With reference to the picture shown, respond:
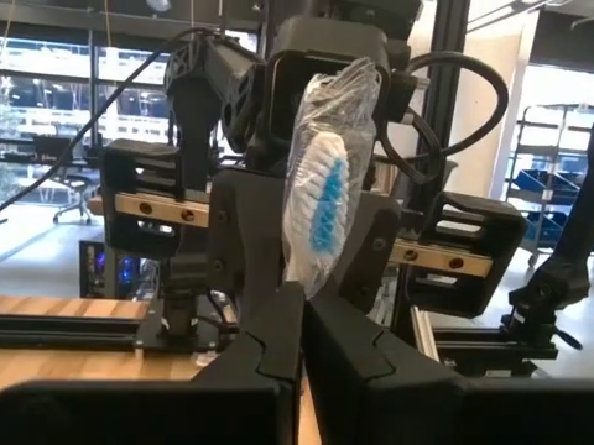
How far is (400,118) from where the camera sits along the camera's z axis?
0.180 m

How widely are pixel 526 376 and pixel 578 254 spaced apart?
226mm

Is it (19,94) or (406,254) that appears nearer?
(406,254)

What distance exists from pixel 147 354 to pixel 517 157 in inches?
179.04

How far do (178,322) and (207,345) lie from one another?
0.056 metres

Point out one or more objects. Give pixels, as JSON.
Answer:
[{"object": "clear wrapper", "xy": [321, 197]}]

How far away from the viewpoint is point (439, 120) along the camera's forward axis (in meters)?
0.601

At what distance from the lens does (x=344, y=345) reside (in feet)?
0.229

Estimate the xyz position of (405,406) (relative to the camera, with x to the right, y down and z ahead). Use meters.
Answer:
(0.012, 0.021, 0.047)

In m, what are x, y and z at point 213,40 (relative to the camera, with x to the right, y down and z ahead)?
(-0.093, -0.203, 0.440)

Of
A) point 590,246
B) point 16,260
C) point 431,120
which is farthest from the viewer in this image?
point 16,260

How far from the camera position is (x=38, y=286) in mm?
2655

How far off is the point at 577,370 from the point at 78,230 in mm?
4329

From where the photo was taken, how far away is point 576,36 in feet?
14.813

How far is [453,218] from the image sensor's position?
18.1cm

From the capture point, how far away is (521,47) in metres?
4.088

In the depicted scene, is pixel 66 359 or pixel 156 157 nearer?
pixel 156 157

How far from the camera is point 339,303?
9.0cm
